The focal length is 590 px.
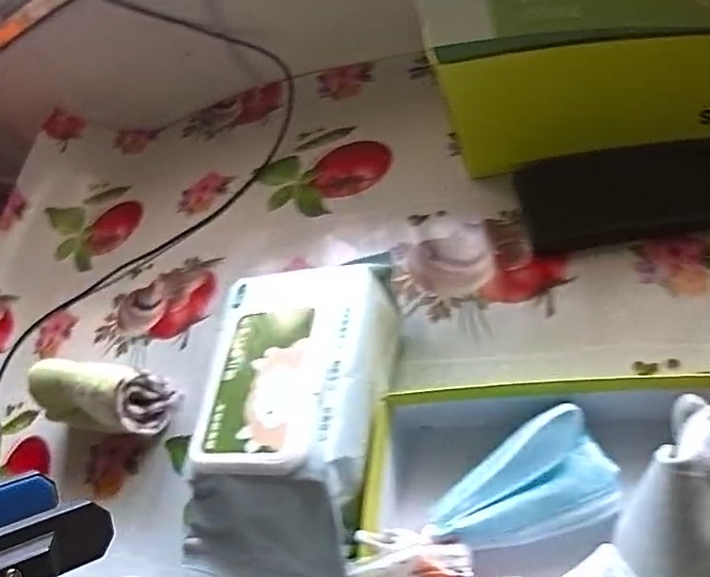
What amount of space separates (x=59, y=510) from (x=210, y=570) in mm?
139

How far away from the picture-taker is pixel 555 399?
0.858ft

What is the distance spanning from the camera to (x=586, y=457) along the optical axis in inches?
9.38

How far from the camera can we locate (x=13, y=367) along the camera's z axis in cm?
48.8

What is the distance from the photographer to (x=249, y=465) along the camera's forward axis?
0.820 ft

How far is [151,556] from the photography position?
1.034ft

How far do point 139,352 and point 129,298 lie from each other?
66 mm

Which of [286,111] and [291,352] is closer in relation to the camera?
[291,352]

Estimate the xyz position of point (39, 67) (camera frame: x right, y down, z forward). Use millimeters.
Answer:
(-338, -264, 557)

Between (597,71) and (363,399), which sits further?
(597,71)

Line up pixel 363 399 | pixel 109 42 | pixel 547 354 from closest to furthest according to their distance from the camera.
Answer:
pixel 363 399 → pixel 547 354 → pixel 109 42

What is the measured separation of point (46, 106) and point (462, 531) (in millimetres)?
633

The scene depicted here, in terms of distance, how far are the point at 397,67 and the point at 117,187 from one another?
0.306 metres

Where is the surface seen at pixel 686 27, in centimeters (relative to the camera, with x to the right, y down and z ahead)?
(18.9, -16.9, 29.1)

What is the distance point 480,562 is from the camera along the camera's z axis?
0.240m

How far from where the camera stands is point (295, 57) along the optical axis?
550 millimetres

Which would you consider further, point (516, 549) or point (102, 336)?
point (102, 336)

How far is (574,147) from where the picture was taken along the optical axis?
37.6 centimetres

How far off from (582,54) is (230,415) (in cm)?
28.4

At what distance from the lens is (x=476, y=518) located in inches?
9.15

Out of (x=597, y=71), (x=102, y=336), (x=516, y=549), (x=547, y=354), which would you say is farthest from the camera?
(x=102, y=336)

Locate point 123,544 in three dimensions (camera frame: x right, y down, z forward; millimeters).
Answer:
(-149, 154, 328)

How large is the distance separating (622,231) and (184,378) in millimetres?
297
